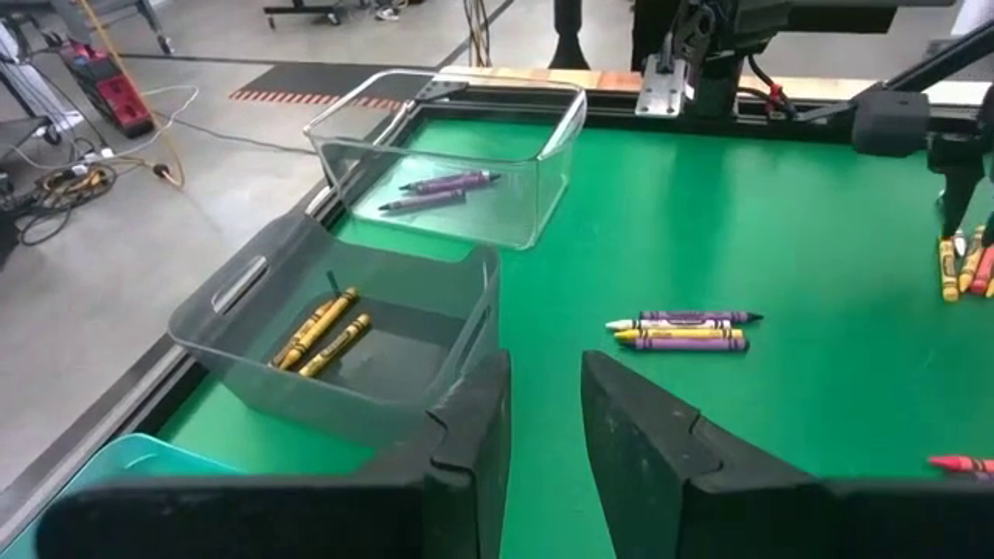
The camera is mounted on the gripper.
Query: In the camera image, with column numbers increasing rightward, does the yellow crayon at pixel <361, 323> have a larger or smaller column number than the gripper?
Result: Smaller
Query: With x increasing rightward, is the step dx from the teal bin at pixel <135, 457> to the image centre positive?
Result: Yes
